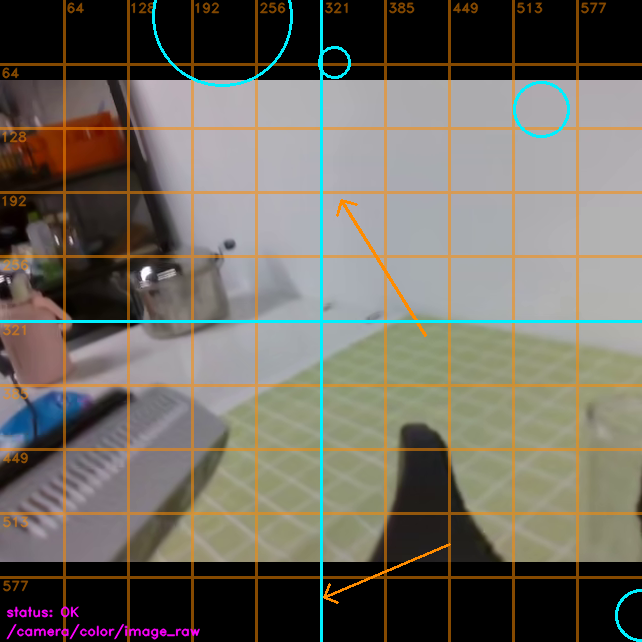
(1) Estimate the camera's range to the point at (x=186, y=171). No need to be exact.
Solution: The point at (x=186, y=171) sits about 158cm away.
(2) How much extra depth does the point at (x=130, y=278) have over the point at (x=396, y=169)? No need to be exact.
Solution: By about 29cm.
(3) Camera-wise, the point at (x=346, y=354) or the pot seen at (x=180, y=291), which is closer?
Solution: The nearer one is the point at (x=346, y=354).
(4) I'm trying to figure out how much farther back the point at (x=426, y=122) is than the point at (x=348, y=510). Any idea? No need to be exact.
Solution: Depth difference is 31cm.
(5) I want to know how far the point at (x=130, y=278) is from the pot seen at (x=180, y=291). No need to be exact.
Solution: That's roughly 11cm.
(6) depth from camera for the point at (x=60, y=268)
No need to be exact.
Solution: 165cm.
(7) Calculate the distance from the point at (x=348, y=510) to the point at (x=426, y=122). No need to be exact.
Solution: Just about 58cm.
